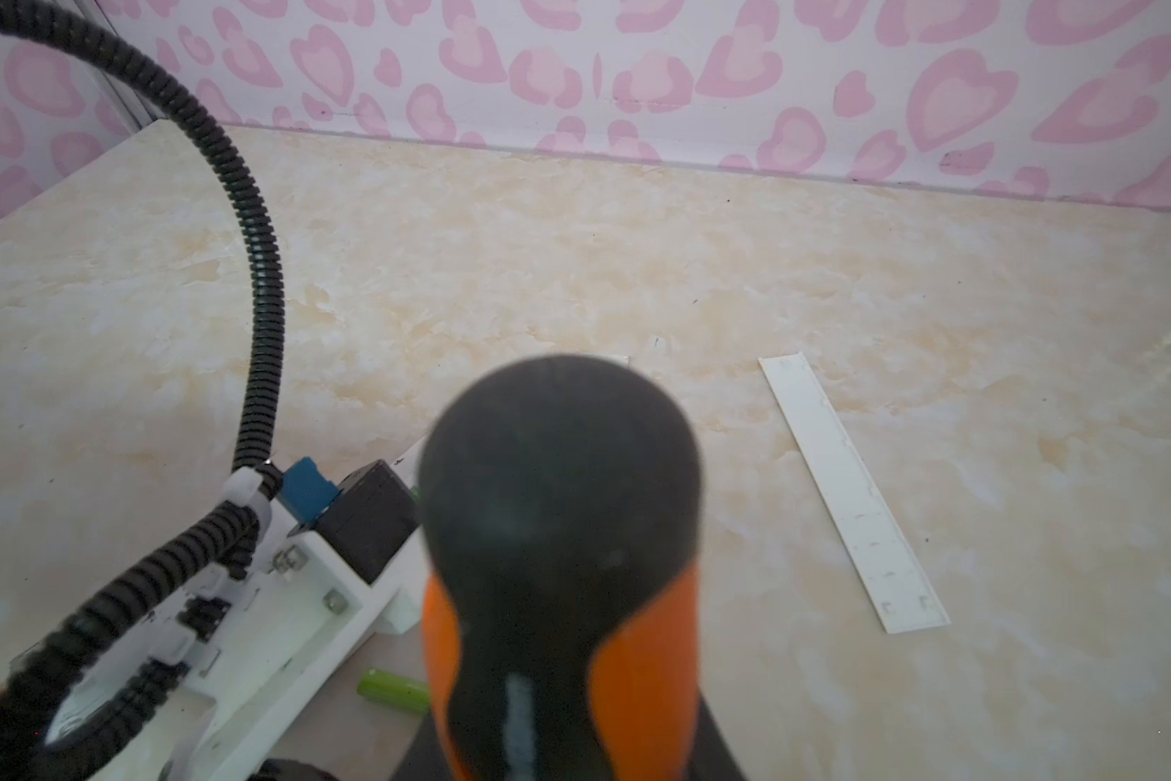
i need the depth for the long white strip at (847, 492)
9.9 in, roughly.

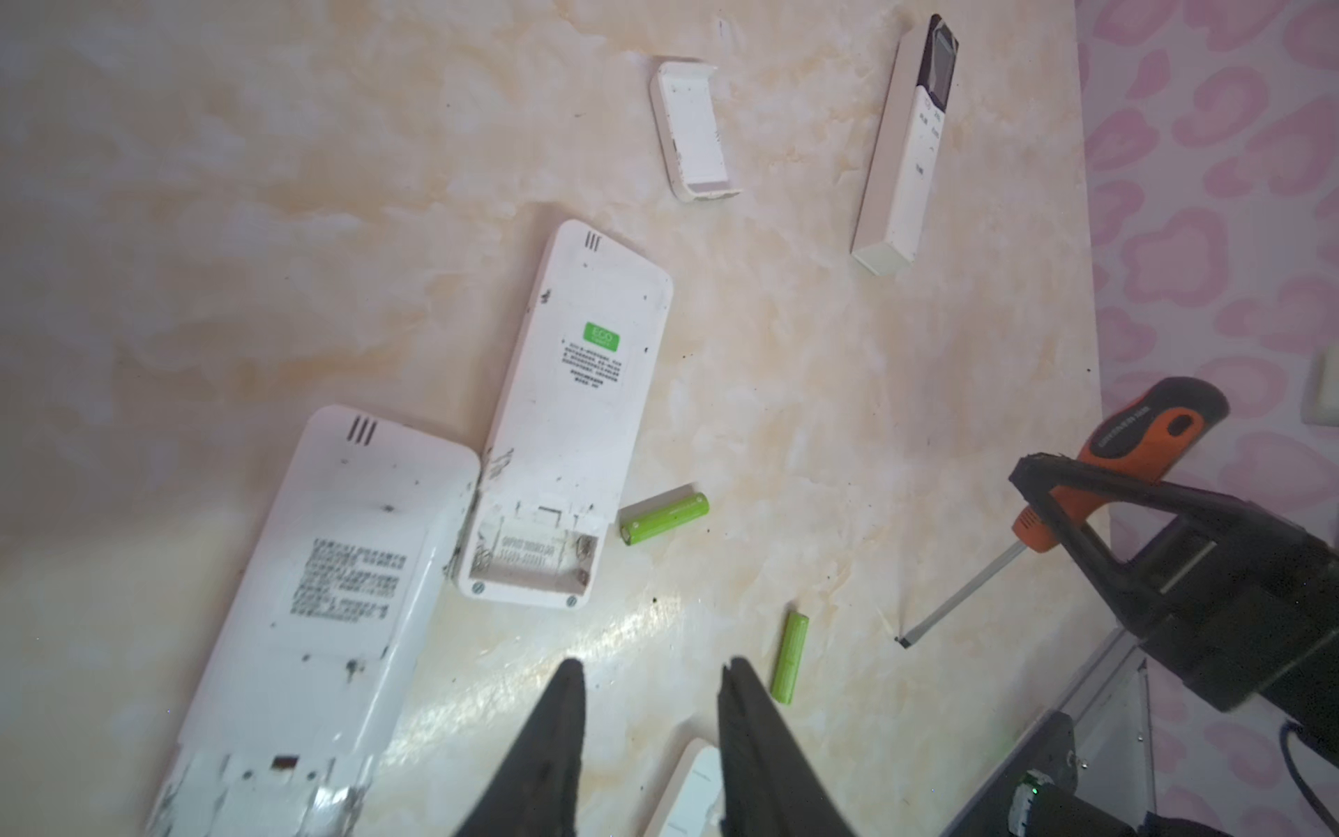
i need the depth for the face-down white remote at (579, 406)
7.1 in, roughly.

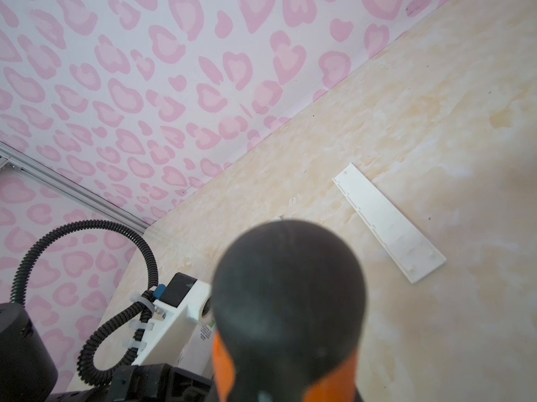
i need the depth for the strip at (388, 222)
8.4 in, roughly.

